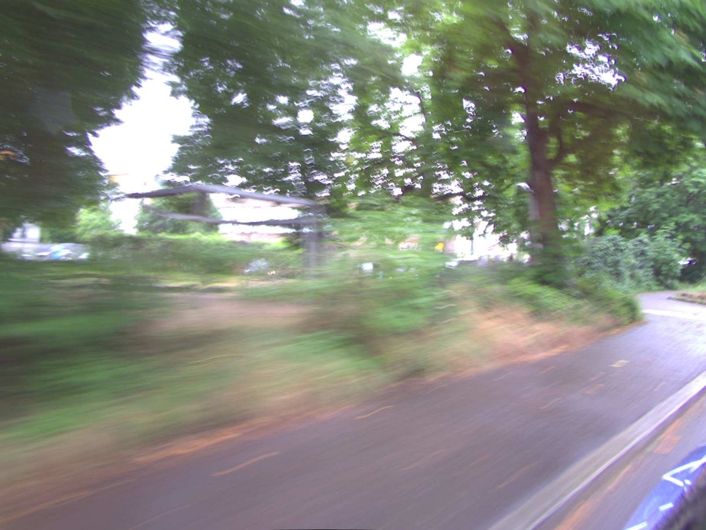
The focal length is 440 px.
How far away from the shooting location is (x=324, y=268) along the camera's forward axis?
19.5 ft

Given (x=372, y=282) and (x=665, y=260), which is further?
(x=665, y=260)

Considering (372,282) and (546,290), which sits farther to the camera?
(546,290)

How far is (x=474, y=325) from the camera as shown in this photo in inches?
273

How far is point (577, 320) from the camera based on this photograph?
29.1ft

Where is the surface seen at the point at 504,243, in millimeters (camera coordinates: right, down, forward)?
(6848, -972, 20429)

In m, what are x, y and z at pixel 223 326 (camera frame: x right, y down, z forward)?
(-1.78, 0.82, 5.95)

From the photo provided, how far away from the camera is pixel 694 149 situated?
1316 centimetres

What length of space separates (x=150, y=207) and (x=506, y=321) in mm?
10518

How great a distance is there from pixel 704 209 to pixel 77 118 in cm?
2834

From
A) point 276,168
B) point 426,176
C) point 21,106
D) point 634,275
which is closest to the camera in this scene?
point 21,106

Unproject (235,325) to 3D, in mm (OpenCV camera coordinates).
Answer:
(-1605, 795, 5907)

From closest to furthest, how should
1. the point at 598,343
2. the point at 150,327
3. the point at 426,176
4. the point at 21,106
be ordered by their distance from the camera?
1. the point at 21,106
2. the point at 150,327
3. the point at 598,343
4. the point at 426,176

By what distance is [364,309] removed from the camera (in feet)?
19.8

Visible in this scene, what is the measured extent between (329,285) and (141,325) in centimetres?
223

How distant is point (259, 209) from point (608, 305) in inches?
1777

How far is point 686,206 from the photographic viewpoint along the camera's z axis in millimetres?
23748

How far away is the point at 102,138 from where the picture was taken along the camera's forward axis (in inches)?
133

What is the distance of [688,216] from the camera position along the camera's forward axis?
23.4m

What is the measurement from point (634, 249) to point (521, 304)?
53.1 feet

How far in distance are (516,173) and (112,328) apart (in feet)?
67.9

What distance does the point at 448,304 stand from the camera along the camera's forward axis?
23.0 ft

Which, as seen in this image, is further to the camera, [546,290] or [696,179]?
[696,179]
